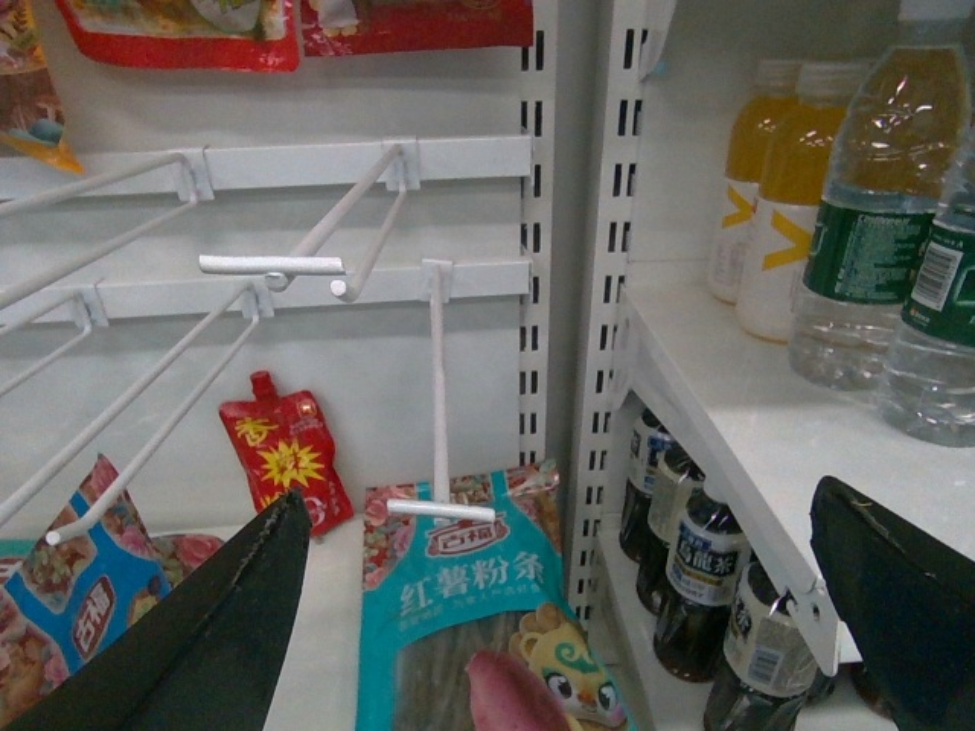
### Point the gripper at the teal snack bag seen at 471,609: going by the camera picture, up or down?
Down from the camera's view.

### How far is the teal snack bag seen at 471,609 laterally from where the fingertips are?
I'd say 3.2 cm to the left.

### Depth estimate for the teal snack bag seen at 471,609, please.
48.4 cm or so.

